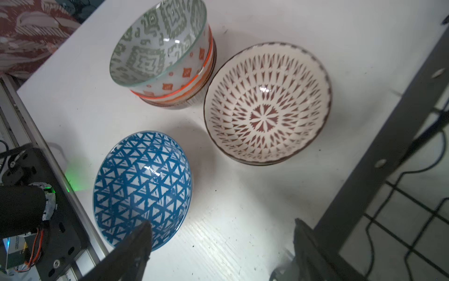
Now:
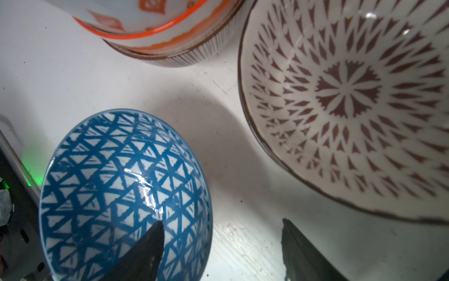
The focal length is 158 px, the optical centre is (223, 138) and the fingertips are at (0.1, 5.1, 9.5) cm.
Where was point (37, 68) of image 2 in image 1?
[86, 112]
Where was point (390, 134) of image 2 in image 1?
[281, 138]
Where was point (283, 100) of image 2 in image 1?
[232, 124]
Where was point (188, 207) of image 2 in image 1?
[181, 194]
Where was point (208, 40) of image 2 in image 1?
[191, 97]
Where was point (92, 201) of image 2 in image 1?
[120, 191]
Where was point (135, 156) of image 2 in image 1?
[148, 162]
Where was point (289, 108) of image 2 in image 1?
[235, 128]
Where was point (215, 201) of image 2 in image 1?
[199, 192]
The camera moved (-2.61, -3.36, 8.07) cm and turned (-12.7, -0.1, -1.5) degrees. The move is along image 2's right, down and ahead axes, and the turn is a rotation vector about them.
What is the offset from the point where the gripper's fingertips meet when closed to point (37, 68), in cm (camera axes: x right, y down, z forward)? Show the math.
In image 1: (86, 112)
Lens distortion: small
Corrected for the turn = (86, 112) rotated by (12.7, 0.1, 1.5) degrees = (79, 70)
Parallax in x = 79 - 37 = 42 px
Pixels from centre = 79 - 223 = -144 px
Depth = (focal length × move right - pixels from centre × move ahead) / parallax = (158 × (-2.61) - (-144) × 8.07) / 42 = (-412.38 - (-1162.08)) / 42 = 749.7 / 42 = 17.9 cm
Right of the camera ≈ -21.1 cm
Down from the camera ≈ -7.4 cm
Offset = (right, down, depth) - fingertips = (-21.1, -7.4, 17.9) - (0.1, 5.1, 9.5) = (-21.2, -12.5, 8.4) cm
Between the fingers? no
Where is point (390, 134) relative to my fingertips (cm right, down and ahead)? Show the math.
In image 1: (281, 138)
Lens distortion: small
Corrected for the turn = (281, 138) rotated by (12.7, 0.1, 1.5) degrees = (283, 104)
Parallax in x = 283 - 390 = -107 px
Pixels from centre = 283 - 223 = 60 px
Depth = (focal length × move right - pixels from centre × move ahead) / parallax = (158 × (-2.61) - 60 × 8.07) / (-107) = (-412.38 - 484.2) / (-107) = -896.58 / (-107) = 8.4 cm
Right of the camera = (x - centre x) × depth / focal length = (390 - 223) × 8.4 / 158 = 8.9 cm
Down from the camera = (y - centre y) × depth / focal length = (134 - 138) × 8.4 / 158 = -0.2 cm
Offset = (right, down, depth) - fingertips = (8.9, -0.2, 8.4) - (0.1, 5.1, 9.5) = (8.8, -5.3, -1.1) cm
Between the fingers? no
